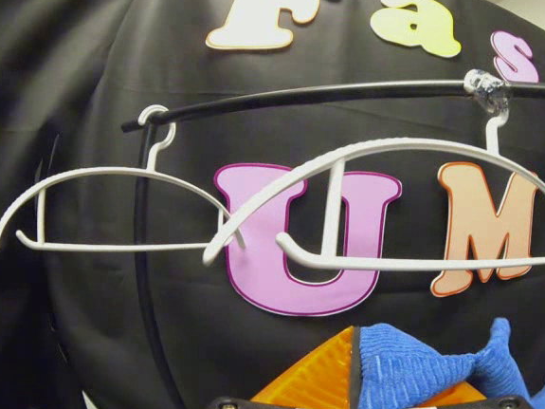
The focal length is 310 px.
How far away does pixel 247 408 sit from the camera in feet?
0.25

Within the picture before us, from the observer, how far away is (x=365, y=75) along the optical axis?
0.52 meters

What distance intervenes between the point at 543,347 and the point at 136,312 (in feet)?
3.55

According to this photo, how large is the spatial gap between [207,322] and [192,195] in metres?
0.25

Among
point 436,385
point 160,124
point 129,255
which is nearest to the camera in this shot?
point 436,385

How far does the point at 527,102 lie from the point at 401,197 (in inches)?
20.40

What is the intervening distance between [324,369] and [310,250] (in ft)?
1.35

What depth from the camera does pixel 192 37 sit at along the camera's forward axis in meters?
0.52

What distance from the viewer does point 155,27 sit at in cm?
51.3

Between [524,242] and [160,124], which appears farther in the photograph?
[524,242]

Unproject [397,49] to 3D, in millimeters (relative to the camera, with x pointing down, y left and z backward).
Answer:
(-375, -243, -523)

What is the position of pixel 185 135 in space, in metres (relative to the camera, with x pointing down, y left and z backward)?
(-0.132, 0.159, -0.509)

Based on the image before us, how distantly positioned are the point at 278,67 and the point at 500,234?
61.1 centimetres

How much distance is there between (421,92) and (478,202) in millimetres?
409

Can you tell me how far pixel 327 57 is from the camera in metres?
0.52

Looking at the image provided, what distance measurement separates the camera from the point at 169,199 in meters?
0.51

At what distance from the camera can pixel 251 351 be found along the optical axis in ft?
1.69

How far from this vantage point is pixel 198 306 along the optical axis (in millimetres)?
512

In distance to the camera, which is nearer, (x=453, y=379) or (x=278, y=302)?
(x=453, y=379)

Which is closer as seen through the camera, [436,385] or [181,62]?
[436,385]

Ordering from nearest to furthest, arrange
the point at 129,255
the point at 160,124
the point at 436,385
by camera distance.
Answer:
the point at 436,385
the point at 160,124
the point at 129,255

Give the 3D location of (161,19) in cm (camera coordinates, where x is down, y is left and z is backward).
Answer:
(-43.2, 28.1, -51.5)

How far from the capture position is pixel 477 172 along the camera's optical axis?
1.625 ft
